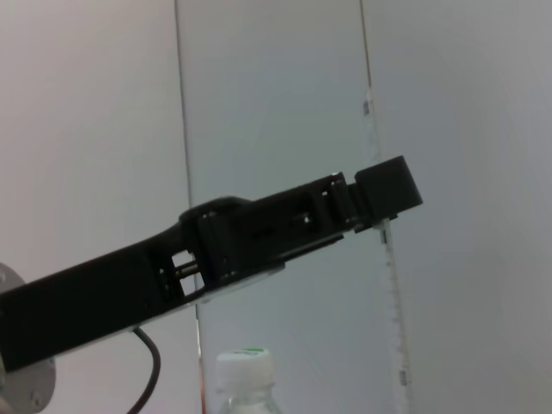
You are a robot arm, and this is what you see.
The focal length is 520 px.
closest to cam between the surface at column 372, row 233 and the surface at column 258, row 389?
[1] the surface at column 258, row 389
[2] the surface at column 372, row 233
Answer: [1]
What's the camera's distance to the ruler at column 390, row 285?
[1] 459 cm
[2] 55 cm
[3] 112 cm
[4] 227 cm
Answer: [2]
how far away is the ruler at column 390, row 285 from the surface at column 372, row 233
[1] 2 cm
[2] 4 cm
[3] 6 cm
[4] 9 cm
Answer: [3]
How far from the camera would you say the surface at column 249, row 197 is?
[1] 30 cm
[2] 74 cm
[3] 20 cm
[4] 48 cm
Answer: [2]
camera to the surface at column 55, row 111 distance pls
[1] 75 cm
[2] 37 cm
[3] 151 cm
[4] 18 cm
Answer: [1]
